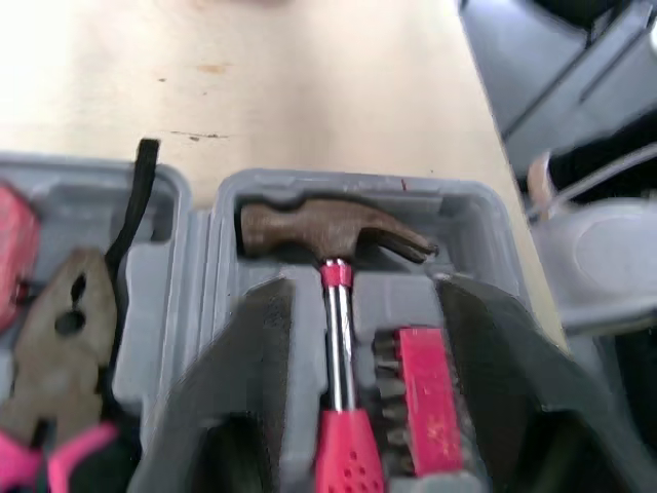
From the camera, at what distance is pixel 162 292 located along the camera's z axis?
0.446 ft

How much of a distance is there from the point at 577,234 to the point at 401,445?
231 mm

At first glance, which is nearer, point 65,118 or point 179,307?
point 179,307

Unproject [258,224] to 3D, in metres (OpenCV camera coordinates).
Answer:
(-0.027, -0.009, 0.151)

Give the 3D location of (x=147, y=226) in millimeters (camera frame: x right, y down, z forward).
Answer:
(-69, -8, 150)

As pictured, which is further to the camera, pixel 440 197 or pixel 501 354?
pixel 440 197

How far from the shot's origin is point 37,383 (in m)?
0.120

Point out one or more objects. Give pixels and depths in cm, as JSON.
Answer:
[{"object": "hammer", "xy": [330, 231], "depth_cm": 15.5}]

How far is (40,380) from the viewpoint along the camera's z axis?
0.394 feet

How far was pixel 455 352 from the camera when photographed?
84 millimetres

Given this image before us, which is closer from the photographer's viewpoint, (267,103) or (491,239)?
(491,239)

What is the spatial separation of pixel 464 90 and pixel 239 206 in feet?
0.484

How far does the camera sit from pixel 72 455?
0.372 feet

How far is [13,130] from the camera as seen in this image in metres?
0.167

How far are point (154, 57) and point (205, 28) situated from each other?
34 mm

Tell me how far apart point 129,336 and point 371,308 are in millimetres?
82

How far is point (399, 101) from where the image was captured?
8.43 inches

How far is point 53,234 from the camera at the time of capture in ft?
0.478
